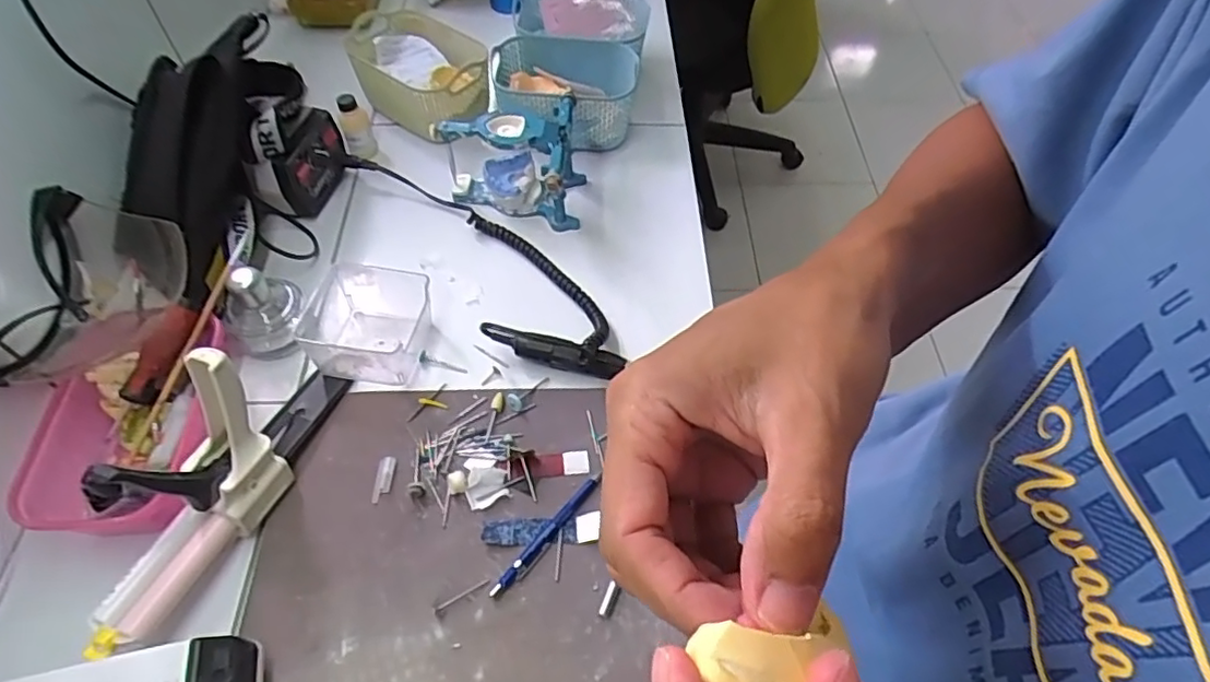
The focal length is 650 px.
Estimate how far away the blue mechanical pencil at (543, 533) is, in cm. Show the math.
Opposite edges: (598, 475), (491, 597)
Physical size parallel to the image plane ~ 13.1 cm
Apparent size = sqrt((598 - 491)**2 + (597 - 475)**2) = 162 px
Depth = focal length * physical size / apparent size = 650 * 13.1 / 162 = 52.6 cm
